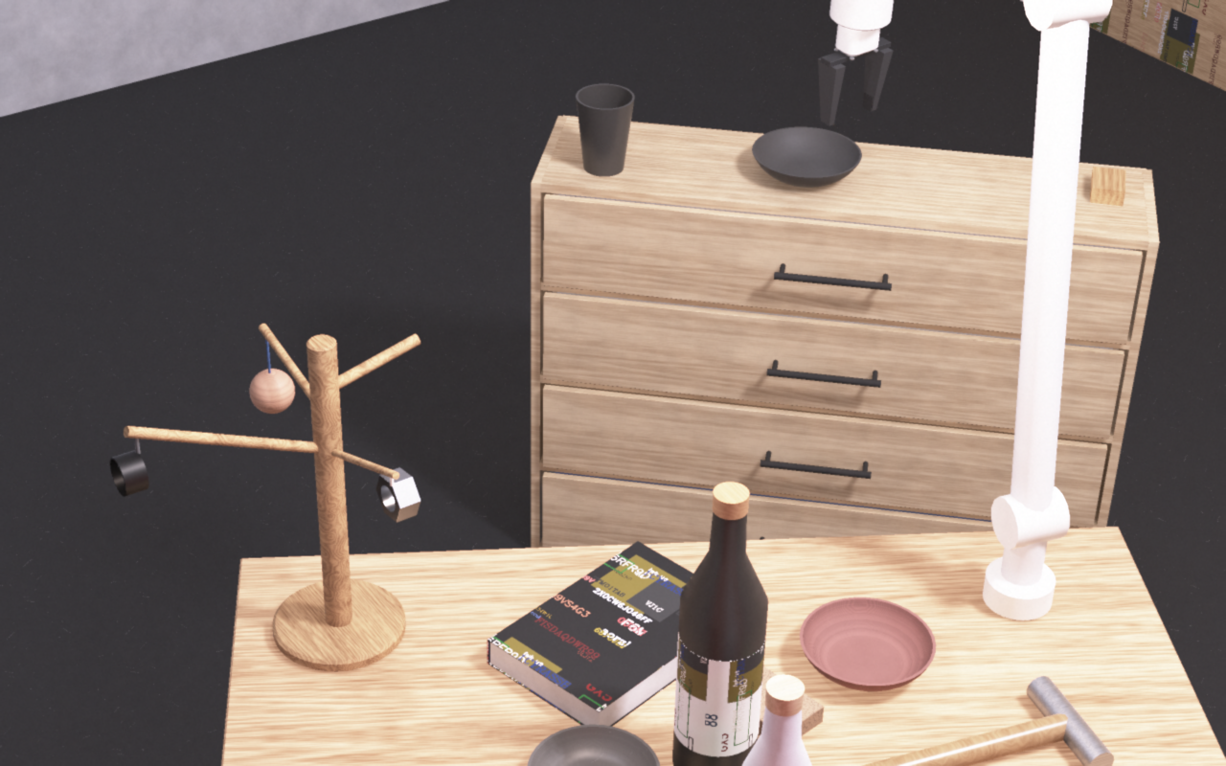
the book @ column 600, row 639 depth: 2.04 m
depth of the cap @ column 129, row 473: 1.83 m
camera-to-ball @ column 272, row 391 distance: 2.03 m
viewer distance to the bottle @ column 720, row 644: 1.82 m
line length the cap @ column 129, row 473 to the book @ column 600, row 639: 0.48 m
